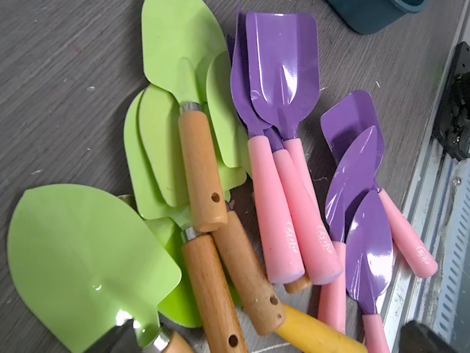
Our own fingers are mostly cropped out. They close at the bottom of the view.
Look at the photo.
The lateral offset of the green shovels @ (85,253) from the gripper fingertips is 100 millimeters left.
In the pointing direction, the distance still to close between the jaws and the green shovels @ (85,253) is 64 millimeters.
